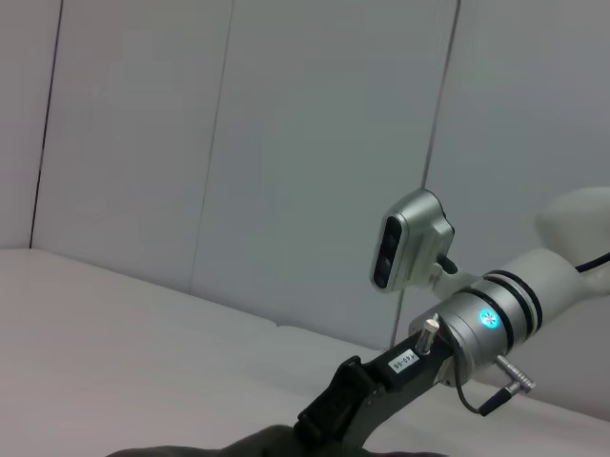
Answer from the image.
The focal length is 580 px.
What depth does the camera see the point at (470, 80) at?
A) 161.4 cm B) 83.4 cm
B) 83.4 cm
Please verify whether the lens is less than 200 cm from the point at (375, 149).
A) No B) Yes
B) Yes
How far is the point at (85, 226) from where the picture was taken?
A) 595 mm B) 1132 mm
B) 1132 mm
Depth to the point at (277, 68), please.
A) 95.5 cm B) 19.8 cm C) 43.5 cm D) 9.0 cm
A) 95.5 cm
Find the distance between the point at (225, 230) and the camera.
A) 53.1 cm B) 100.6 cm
B) 100.6 cm
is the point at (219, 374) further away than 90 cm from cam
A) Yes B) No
B) No
